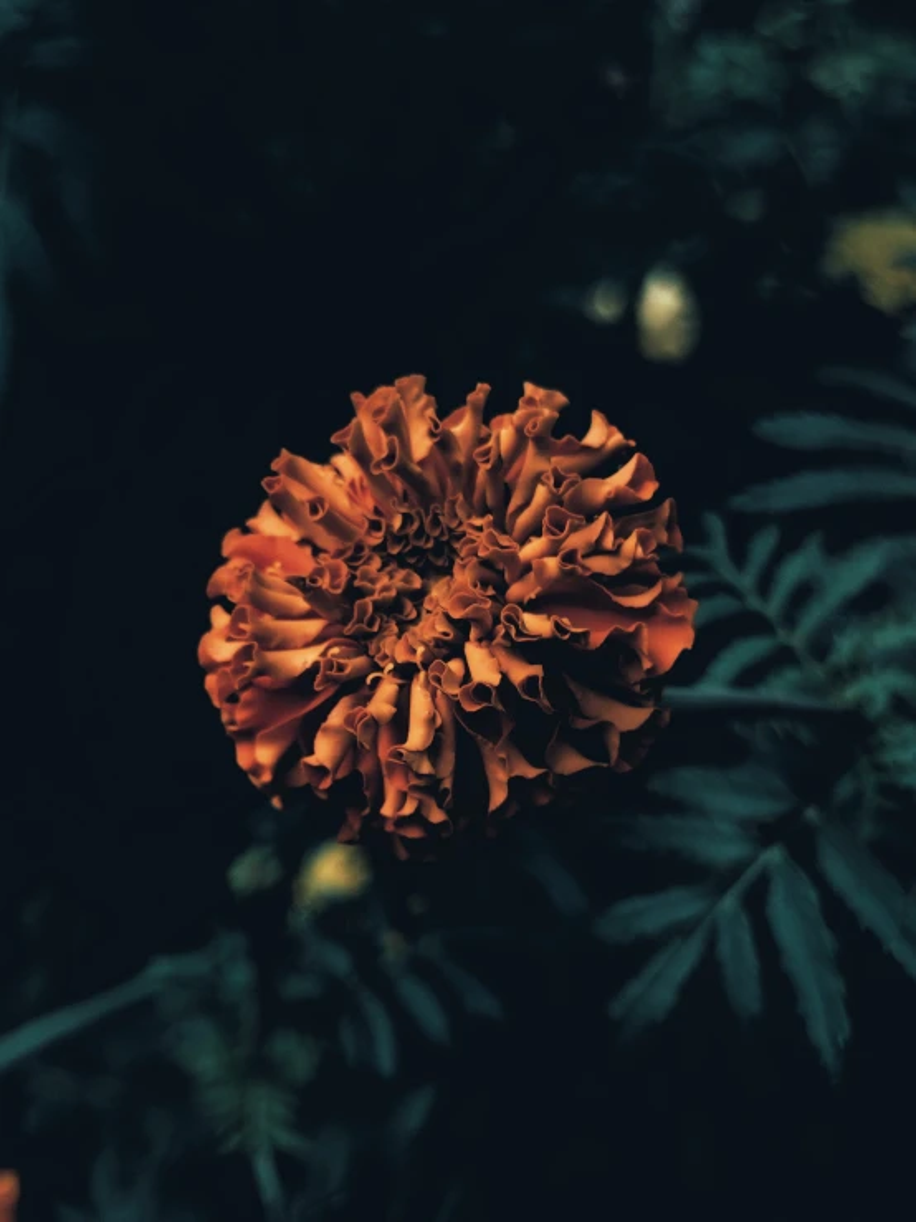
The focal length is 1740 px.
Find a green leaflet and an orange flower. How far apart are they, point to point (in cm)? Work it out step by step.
Green leaflet: at (809, 958), depth ≈ 22.5 cm
Orange flower: at (447, 614), depth ≈ 23.9 cm
Offset in the image plane ≈ 6.5 cm
Depth offset = 23.9 − 22.5 = 1.4 cm
Total distance = √(offset in the image plane² + depth offset²) = √(6.5² + 1.4²) = 6.6 cm
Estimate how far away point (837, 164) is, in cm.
29.5
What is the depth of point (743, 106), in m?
0.295
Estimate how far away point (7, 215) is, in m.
0.265
